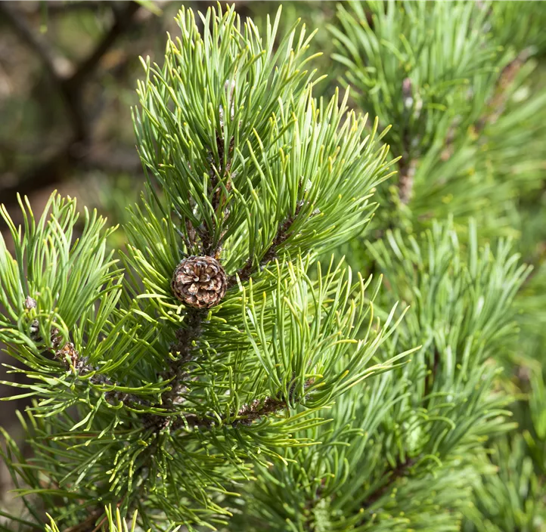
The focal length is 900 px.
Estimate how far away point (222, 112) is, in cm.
49.3
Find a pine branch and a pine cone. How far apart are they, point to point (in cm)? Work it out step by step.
Pine branch: at (270, 251), depth ~ 49.8 cm
Pine cone: at (200, 282), depth ~ 47.4 cm
Difference across the image ~ 4.1 cm
Depth difference = 49.8 - 47.4 = 2.4 cm
Total distance = sqrt(difference across the image**2 + depth difference**2) = sqrt(4.1**2 + 2.4**2) = 4.8 cm
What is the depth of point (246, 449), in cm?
49.5
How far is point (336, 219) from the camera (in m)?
0.502
